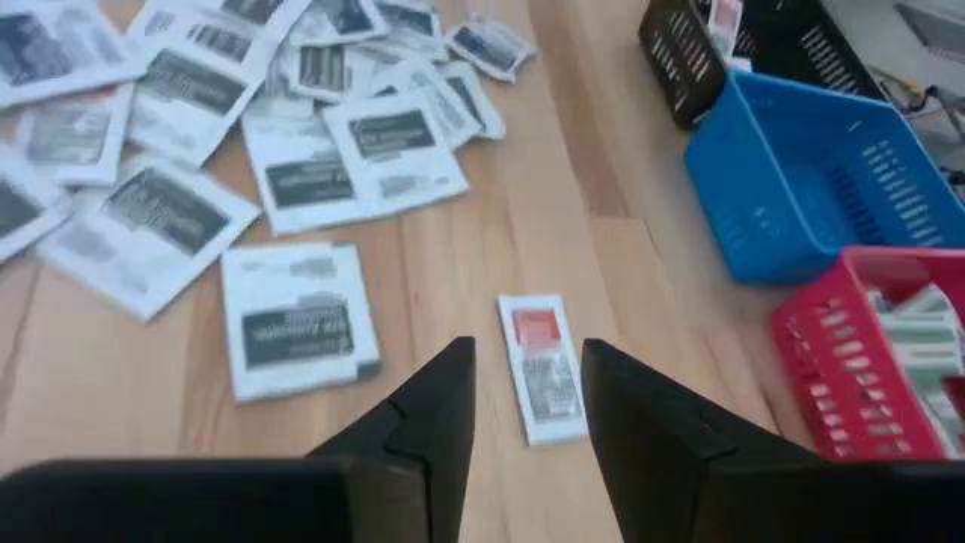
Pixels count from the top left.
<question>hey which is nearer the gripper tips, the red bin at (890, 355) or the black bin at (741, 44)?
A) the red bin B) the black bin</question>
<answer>A) the red bin</answer>
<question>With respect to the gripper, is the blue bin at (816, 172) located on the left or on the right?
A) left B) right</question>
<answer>B) right</answer>
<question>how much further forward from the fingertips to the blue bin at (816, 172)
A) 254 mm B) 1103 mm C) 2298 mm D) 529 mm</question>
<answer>A) 254 mm</answer>
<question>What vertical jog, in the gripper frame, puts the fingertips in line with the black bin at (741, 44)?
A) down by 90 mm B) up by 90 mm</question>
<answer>B) up by 90 mm</answer>
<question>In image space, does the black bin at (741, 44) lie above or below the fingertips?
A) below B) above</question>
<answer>B) above</answer>
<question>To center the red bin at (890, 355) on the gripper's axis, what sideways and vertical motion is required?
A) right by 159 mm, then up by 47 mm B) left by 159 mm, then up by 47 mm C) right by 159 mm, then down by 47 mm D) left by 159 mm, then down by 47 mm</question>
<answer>C) right by 159 mm, then down by 47 mm</answer>
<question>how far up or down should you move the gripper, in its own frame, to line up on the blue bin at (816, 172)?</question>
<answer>Up by 1 mm.</answer>
